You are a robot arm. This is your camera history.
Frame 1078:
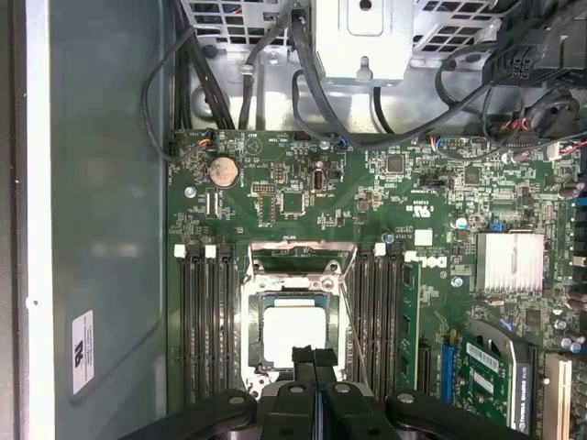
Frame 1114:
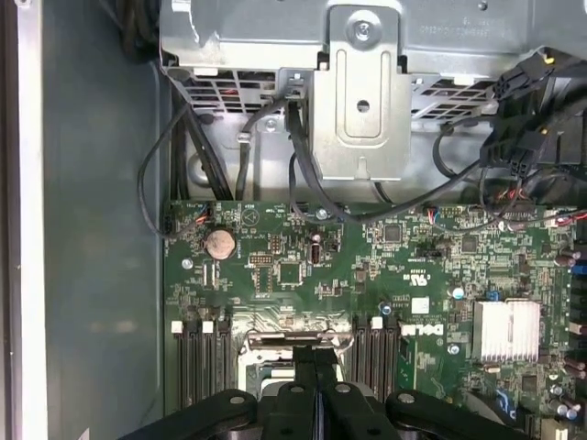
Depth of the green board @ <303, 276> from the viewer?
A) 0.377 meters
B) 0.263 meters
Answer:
B) 0.263 meters
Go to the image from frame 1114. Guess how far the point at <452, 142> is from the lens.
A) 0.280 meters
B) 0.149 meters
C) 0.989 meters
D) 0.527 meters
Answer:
A) 0.280 meters
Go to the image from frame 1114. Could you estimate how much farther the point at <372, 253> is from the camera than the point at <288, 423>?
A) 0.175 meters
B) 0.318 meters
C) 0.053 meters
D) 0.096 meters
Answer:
A) 0.175 meters
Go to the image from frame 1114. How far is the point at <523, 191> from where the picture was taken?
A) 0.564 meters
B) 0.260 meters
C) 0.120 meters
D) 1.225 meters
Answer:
B) 0.260 meters
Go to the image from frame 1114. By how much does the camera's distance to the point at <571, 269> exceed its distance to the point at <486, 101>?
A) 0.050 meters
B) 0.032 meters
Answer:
A) 0.050 meters
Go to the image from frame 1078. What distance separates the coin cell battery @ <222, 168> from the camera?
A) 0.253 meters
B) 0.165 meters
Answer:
A) 0.253 meters
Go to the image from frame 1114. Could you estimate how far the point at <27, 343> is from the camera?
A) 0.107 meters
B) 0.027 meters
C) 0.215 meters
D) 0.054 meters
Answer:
A) 0.107 meters
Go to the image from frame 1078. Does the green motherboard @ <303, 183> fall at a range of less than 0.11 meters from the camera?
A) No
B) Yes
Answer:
A) No
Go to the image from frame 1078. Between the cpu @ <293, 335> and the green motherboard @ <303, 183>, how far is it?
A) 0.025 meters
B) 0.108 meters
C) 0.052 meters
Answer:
B) 0.108 meters
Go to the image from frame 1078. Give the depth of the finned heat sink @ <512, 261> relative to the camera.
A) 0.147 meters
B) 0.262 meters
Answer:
B) 0.262 meters
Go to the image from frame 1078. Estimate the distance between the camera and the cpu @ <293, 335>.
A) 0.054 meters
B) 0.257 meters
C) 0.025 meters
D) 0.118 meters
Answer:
B) 0.257 meters
